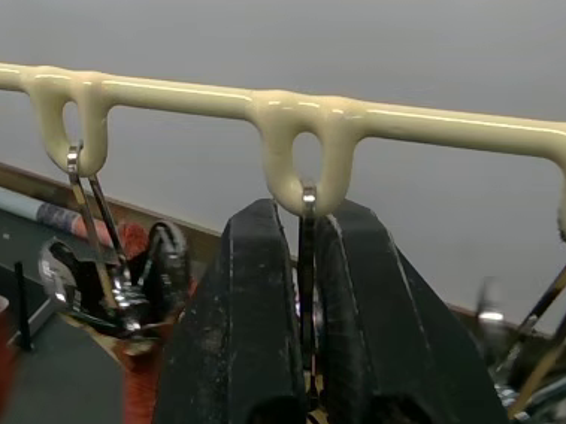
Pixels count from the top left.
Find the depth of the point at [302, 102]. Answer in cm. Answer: Maybe 8.8 cm.
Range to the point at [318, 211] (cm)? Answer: Roughly 9.2 cm.
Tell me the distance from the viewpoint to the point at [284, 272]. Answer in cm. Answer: About 7.7 cm.
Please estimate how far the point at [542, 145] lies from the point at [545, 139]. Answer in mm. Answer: Around 1 mm.
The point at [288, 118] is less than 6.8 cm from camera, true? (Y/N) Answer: N
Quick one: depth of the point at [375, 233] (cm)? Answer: 8.2 cm, roughly.
